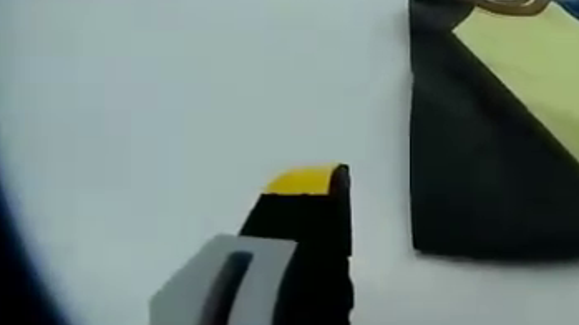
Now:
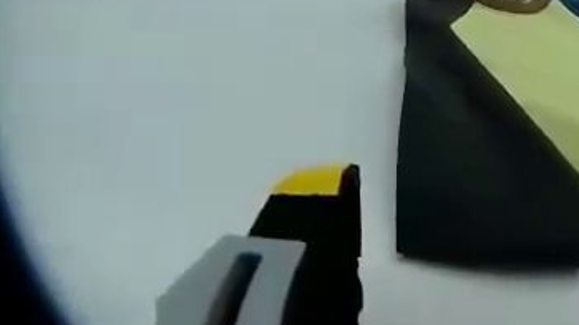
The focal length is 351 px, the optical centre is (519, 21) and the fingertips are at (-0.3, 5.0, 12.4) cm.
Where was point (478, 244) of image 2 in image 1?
[489, 237]
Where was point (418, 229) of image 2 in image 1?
[431, 225]
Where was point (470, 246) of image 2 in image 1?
[482, 240]
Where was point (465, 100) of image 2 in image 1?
[471, 101]
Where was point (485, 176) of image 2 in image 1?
[493, 173]
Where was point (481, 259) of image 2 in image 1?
[492, 253]
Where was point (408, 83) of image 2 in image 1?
[416, 88]
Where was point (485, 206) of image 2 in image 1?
[494, 201]
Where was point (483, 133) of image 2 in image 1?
[490, 132]
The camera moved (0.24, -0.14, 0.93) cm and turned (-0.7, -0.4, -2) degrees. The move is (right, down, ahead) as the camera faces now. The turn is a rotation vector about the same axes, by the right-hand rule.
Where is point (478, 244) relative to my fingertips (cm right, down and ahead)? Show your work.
In image 1: (489, 237)
Lens distortion: too large to triangulate
Depth by eye ≈ 14.7 cm
Right of the camera ≈ -2.0 cm
Down from the camera ≈ 11.1 cm
Offset = (right, down, depth) − fingertips = (-2.0, 11.1, 14.7) − (-0.3, 5.0, 12.4) = (-1.7, 6.1, 2.3) cm
Between the fingers? no
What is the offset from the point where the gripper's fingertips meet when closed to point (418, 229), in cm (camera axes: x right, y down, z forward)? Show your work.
In image 1: (431, 225)
Lens distortion: too large to triangulate
Depth by eye ≈ 14.6 cm
Right of the camera ≈ -5.0 cm
Down from the camera ≈ 10.3 cm
Offset = (right, down, depth) − fingertips = (-5.0, 10.3, 14.6) − (-0.3, 5.0, 12.4) = (-4.7, 5.3, 2.2) cm
Between the fingers? no
